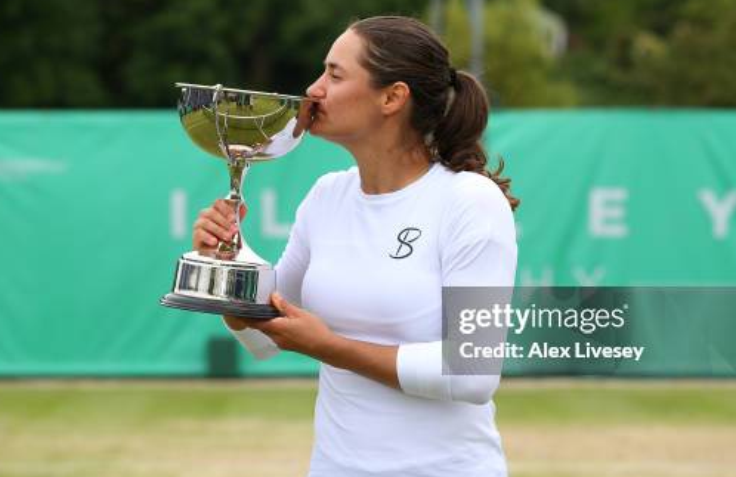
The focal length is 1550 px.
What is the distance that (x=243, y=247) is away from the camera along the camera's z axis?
11.1ft

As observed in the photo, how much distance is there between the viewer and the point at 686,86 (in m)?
35.6

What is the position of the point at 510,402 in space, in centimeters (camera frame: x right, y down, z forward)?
(99, 114, 1075)

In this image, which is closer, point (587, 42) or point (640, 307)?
point (640, 307)

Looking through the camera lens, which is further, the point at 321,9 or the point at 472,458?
the point at 321,9

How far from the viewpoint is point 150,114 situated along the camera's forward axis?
1137 centimetres

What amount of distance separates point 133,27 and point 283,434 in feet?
120

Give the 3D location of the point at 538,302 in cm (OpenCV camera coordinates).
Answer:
(40, 15, 364)

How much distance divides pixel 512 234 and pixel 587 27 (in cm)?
6025

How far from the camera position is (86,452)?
8.85 m

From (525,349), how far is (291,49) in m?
42.4

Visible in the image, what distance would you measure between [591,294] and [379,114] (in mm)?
884

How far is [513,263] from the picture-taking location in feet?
9.91

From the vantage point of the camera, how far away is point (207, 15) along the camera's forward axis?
142 feet

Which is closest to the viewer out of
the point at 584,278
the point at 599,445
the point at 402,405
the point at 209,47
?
the point at 402,405

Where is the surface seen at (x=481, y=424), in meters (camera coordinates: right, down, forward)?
(0.22, 0.37, 3.07)

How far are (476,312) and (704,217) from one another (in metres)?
8.70

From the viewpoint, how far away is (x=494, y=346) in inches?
116

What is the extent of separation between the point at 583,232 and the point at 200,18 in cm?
3293

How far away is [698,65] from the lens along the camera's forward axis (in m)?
35.4

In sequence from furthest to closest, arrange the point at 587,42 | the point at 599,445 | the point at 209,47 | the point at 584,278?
1. the point at 587,42
2. the point at 209,47
3. the point at 584,278
4. the point at 599,445

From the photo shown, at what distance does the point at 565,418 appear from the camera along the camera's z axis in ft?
33.0

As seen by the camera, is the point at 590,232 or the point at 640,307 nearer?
the point at 640,307
